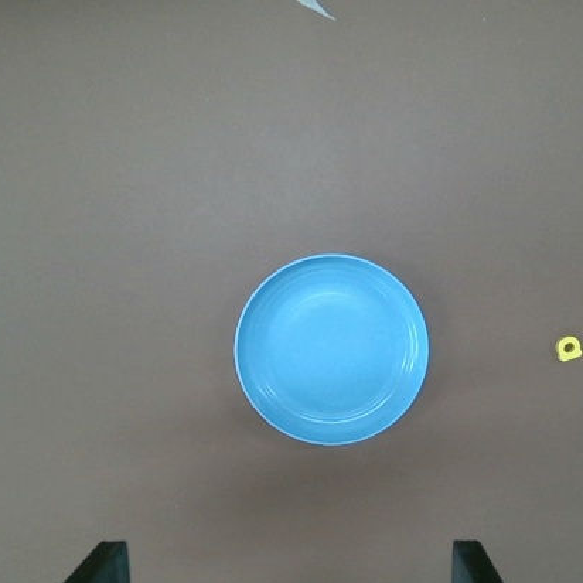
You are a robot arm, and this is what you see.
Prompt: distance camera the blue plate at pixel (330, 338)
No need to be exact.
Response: approximately 57 centimetres

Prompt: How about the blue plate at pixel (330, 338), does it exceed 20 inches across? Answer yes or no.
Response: no

